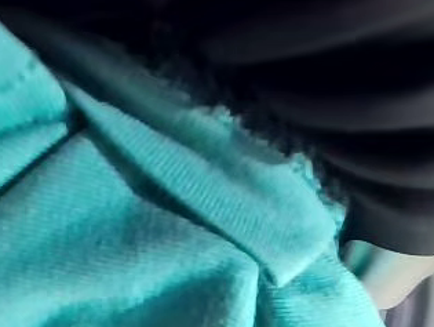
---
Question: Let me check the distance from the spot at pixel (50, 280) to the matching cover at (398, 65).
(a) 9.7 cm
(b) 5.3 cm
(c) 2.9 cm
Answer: (b)

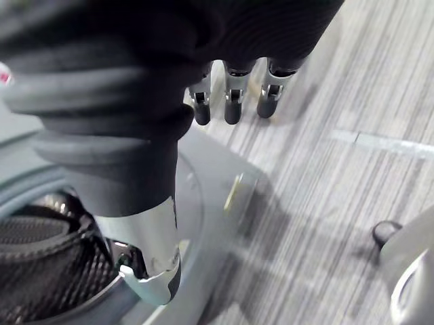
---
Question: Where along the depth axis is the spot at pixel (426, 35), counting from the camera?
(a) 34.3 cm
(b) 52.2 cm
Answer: (b)

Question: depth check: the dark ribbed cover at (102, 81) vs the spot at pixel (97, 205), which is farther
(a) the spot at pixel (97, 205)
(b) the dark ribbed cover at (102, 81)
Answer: (a)

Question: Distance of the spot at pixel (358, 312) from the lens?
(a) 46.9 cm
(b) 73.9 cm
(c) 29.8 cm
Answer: (a)

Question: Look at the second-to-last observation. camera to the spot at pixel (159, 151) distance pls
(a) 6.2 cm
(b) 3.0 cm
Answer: (a)

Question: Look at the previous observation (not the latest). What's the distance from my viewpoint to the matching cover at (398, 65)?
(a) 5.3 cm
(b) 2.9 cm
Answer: (a)

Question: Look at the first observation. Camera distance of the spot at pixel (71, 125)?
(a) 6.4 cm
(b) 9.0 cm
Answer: (a)

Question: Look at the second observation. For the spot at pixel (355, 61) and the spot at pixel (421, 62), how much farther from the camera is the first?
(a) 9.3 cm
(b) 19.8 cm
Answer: (a)

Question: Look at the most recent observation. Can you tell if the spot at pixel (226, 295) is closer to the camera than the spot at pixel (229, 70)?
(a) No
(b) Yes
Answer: (a)

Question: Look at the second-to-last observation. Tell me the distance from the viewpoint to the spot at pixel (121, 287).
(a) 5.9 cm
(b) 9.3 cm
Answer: (a)

